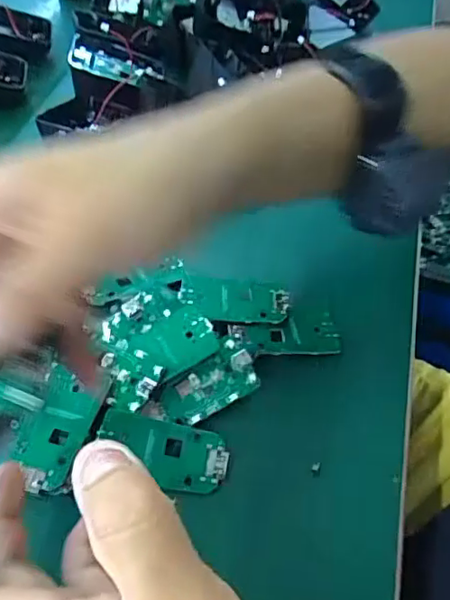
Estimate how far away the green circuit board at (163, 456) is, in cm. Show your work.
Edges: (96, 434), (228, 467)
Actual size ≈ 6.5 cm
Apparent size = sqrt((228 - 96)^2 + (467 - 434)^2) = 136 px
Focal length ≈ 560 px
Depth = focal length * actual size / apparent size = 560 * 6.5 / 136 = 26.8 cm
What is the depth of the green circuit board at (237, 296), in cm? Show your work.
Edges: (184, 294), (290, 308)
Actual size ≈ 6.1 cm
Apparent size = sqrt((290 - 184)^2 + (308 - 294)^2) = 107 px
Depth = focal length * actual size / apparent size = 560 * 6.1 / 107 = 31.9 cm
